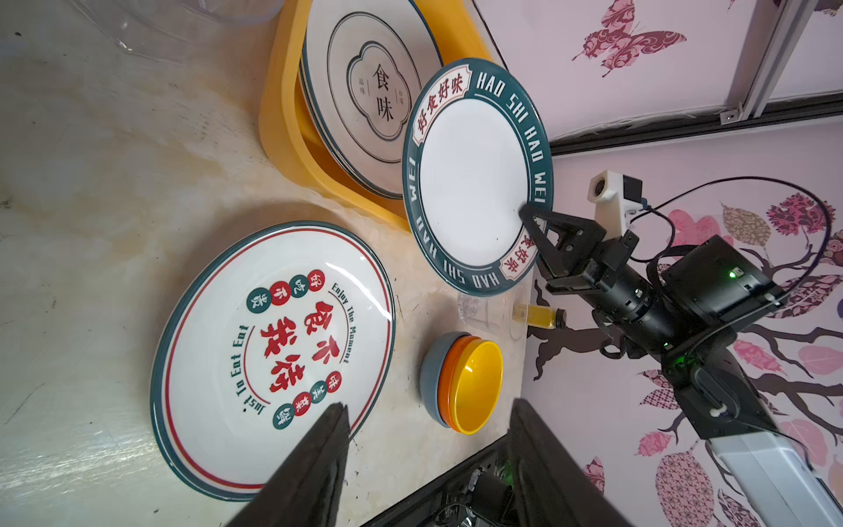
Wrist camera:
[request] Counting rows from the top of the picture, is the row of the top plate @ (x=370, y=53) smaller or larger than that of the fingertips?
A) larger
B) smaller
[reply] B) smaller
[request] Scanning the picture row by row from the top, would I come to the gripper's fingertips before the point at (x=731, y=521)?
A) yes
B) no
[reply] A) yes
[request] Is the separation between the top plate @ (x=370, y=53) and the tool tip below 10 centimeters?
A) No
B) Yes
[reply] A) No
